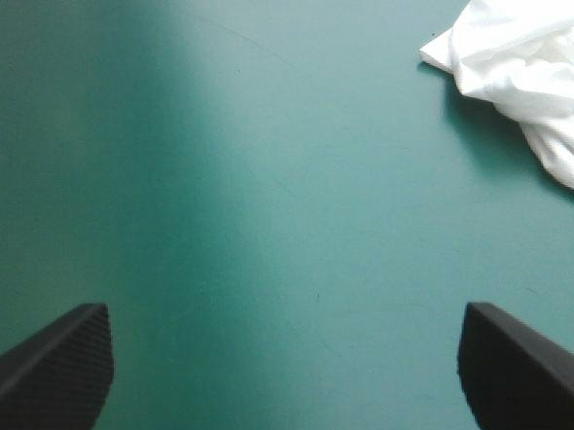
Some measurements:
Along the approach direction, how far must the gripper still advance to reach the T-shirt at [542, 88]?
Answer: To be level with the T-shirt at [542, 88], the gripper must still advance 21.2 cm.
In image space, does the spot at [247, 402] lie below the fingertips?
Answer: Yes.
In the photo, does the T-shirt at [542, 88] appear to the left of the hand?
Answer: no
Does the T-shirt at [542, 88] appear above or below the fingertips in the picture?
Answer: The T-shirt at [542, 88] appears above the fingertips in the picture.
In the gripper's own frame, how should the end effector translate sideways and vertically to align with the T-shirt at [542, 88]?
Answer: In the gripper's own frame, pointing the fingers straight at the T-shirt at [542, 88] calls for a shift of 16.3 cm to the right and 3.5 cm up.
